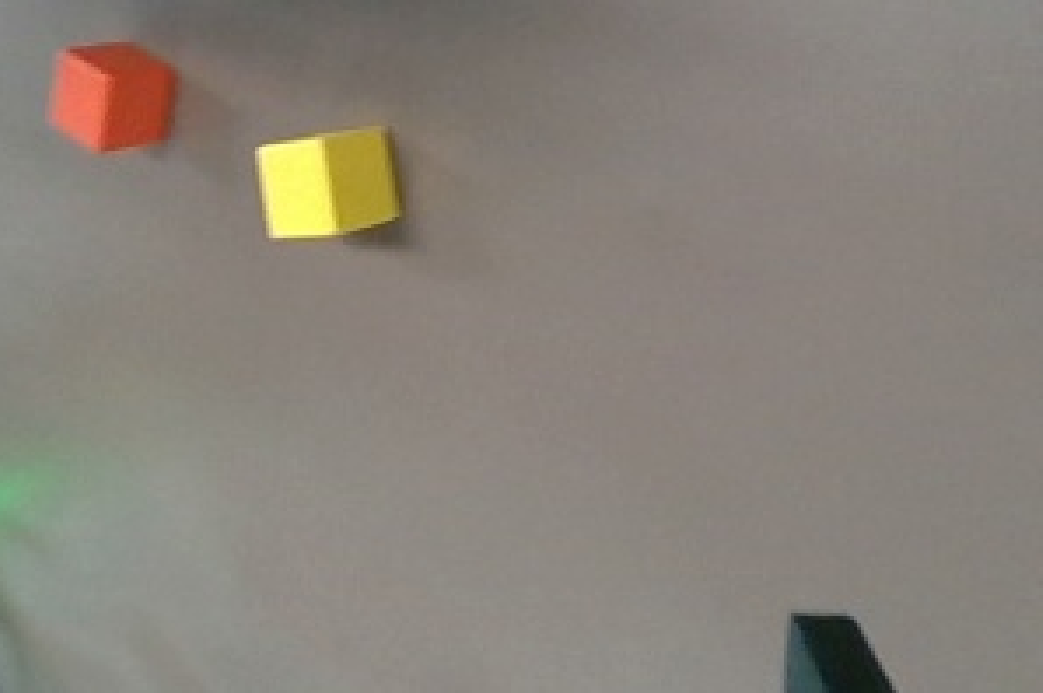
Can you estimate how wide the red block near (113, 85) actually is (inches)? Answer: Somewhere near 2.8 inches.
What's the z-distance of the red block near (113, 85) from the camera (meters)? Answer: It's about 0.799 meters away.
